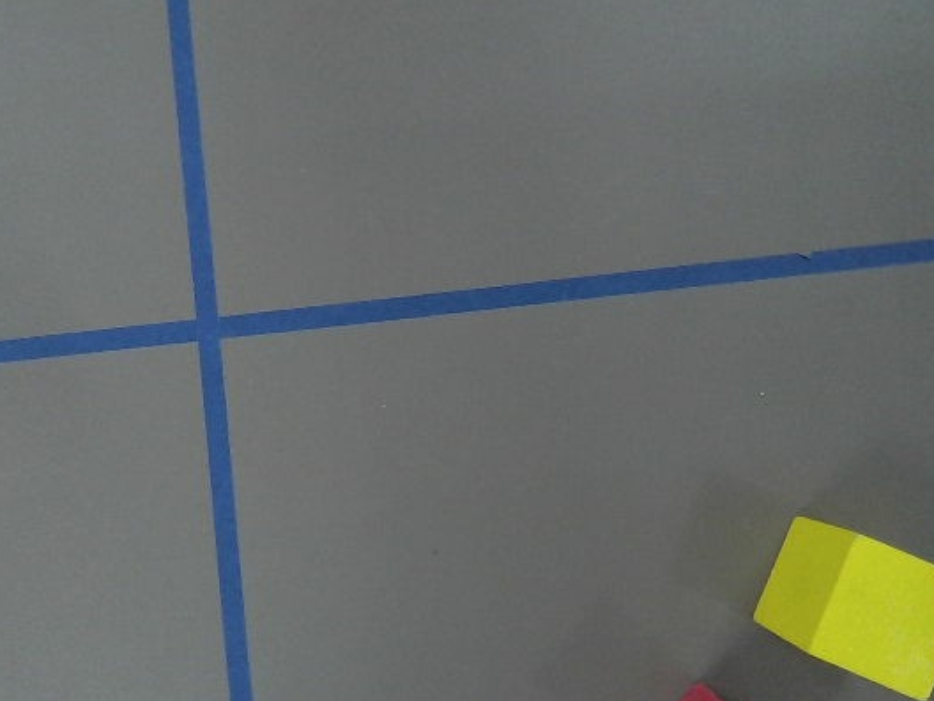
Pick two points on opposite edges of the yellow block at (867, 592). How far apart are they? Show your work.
True size ≈ 4.9 cm
Edge pixels: (838, 664), (887, 545)
Size in the image = √((887 − 838)² + (664 − 545)²) = 129 px
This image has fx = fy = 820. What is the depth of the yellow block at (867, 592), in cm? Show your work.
Depth = focal length × true size / size in the image = 820 × 4.9 / 129 = 31.1 cm
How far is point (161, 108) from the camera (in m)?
0.375
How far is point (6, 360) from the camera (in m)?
0.374
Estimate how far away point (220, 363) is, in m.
0.371
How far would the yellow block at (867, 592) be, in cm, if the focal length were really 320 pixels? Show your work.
Depth = focal length × true size / size in the image = 320 × 4.9 / 129 = 12.2 cm
